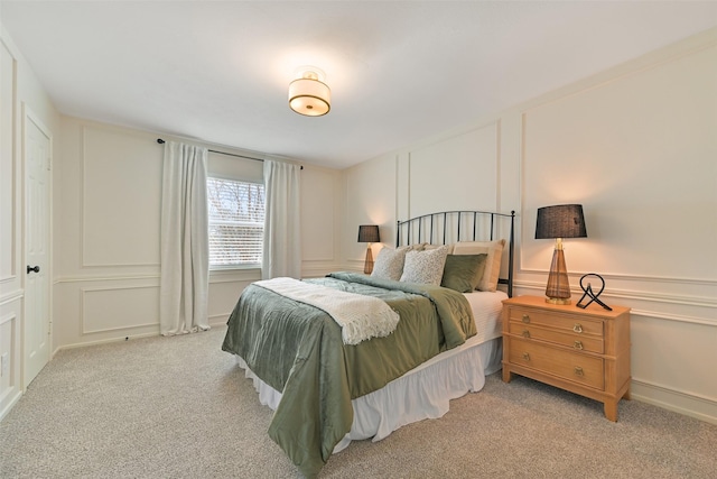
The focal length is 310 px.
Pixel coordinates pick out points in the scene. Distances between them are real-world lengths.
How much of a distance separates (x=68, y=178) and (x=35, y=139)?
844 mm

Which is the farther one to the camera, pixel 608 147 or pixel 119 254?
pixel 119 254

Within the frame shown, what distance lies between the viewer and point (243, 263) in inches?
176

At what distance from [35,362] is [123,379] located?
0.75 meters

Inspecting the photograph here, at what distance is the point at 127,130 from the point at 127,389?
2850mm

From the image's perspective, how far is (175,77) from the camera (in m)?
2.50

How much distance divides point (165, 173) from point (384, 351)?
3.48 metres

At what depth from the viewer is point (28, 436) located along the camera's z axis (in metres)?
1.78

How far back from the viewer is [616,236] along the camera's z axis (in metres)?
2.32

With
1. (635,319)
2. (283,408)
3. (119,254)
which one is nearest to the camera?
(283,408)

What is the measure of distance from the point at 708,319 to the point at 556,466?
4.65ft

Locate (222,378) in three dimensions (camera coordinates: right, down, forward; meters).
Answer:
(-1.13, 1.15, 2.58)

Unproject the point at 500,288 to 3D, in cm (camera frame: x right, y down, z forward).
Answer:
(138, 48, 303)

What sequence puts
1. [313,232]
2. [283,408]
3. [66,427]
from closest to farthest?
[283,408], [66,427], [313,232]

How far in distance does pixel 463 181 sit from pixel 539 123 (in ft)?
2.90

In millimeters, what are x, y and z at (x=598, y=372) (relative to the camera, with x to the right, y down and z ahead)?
(1554, 862, 2008)

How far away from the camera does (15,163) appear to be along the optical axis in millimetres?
2131

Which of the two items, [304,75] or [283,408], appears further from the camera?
[304,75]

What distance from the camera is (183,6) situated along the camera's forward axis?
69.2 inches

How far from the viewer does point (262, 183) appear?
4.57 m

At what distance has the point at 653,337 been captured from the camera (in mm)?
2164

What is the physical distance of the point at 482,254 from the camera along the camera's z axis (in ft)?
9.38

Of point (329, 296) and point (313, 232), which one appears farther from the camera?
point (313, 232)
